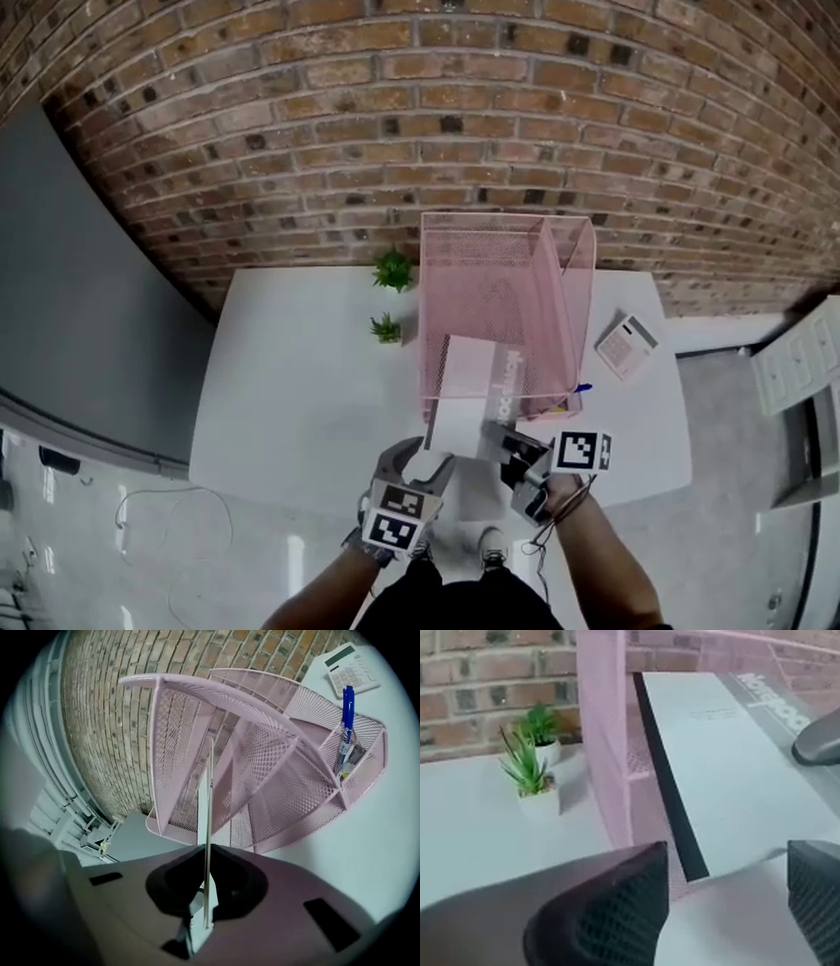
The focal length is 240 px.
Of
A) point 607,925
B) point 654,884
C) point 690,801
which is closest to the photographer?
point 607,925

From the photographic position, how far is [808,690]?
0.646 feet

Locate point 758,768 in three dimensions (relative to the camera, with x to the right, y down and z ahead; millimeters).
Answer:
(70, -14, 122)

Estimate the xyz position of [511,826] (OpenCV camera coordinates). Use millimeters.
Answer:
(-159, 42, 350)

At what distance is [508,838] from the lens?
332 mm

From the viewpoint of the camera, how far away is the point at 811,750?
4.31 inches

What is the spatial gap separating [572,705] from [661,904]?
18.55 inches

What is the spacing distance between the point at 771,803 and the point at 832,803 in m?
0.033

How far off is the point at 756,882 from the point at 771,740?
0.184m

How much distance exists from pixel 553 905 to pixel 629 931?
0.034 meters

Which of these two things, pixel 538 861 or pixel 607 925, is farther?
pixel 538 861

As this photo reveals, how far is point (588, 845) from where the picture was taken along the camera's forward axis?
1.041ft

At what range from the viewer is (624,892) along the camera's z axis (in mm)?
82

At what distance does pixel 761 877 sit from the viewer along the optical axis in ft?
0.826

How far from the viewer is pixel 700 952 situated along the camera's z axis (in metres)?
0.211

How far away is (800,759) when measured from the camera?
0.115 metres

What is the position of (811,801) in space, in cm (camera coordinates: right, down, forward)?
(8.9, 0.7, 10.2)

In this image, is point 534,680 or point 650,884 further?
point 534,680

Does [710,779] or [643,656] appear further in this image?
[643,656]

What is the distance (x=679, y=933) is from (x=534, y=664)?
47.6 cm

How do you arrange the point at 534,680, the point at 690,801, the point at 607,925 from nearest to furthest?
the point at 607,925
the point at 690,801
the point at 534,680

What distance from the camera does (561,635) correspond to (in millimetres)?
412

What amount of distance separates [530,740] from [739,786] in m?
0.400
